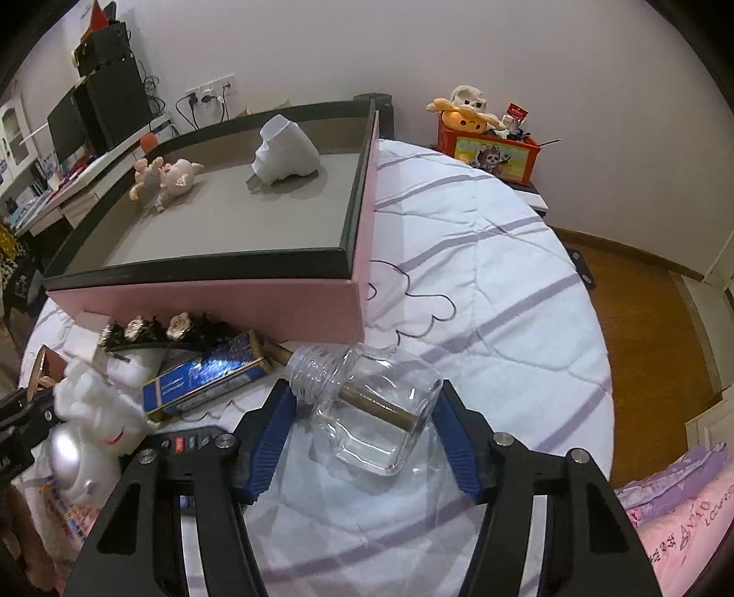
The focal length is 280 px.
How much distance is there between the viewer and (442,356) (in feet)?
0.428

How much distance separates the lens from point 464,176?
220 millimetres

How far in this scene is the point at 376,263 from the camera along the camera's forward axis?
0.167 meters

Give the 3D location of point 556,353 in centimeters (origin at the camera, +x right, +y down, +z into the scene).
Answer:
(10.4, 2.1, 12.5)

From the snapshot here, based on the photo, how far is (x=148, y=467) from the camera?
0.177 feet

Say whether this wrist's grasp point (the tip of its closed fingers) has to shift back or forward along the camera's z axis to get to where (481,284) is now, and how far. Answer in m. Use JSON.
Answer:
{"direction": "forward", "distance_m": 0.023}

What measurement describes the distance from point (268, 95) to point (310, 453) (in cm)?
117.9

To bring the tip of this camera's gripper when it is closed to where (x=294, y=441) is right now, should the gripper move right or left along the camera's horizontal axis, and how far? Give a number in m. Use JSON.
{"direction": "left", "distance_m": 0.030}

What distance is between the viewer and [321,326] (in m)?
0.126

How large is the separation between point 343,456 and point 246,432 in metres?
0.043

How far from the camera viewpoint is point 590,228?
43.07 inches

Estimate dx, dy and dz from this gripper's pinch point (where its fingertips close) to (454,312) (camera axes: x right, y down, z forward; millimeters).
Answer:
(48, -38, 14)

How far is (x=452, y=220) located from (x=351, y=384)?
0.454 feet

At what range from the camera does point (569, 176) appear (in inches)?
35.58

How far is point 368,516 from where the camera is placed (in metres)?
0.092

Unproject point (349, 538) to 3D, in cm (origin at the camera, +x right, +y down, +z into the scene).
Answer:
(-0.5, 8.9, 8.7)

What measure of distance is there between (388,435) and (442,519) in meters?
0.044

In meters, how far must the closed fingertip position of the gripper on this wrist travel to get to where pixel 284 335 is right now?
0.047

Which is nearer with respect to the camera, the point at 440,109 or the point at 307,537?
the point at 307,537

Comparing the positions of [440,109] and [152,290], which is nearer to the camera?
[152,290]

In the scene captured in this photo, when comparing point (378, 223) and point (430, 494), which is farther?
point (378, 223)

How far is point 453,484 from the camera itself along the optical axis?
97 mm

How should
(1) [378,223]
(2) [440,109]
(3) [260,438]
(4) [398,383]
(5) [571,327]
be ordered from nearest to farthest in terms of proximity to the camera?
(3) [260,438] → (4) [398,383] → (5) [571,327] → (1) [378,223] → (2) [440,109]

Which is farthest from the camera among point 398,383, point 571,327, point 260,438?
point 571,327

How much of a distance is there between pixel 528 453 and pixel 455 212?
0.172m

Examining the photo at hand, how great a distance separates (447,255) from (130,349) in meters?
0.200

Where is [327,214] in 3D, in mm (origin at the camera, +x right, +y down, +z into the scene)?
(-25, -72, 195)
